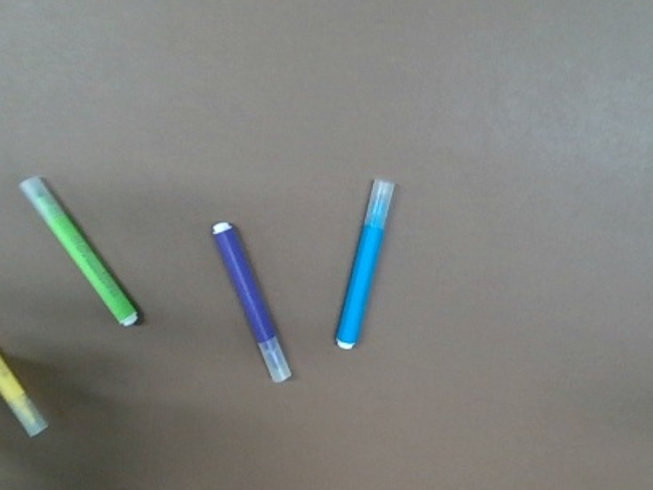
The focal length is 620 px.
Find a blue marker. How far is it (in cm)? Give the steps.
Location: (349, 329)
Opposite edges: (345, 347), (383, 182)
Apparent span = √((383 − 345)² + (347 − 182)²) = 169 px
Physical span ≈ 13.0 cm
Depth = focal length × physical span / apparent span = 620 × 13.0 / 169 = 47.7 cm
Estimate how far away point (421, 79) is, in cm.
44.7
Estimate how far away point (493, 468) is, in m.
0.520
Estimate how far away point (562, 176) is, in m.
0.460
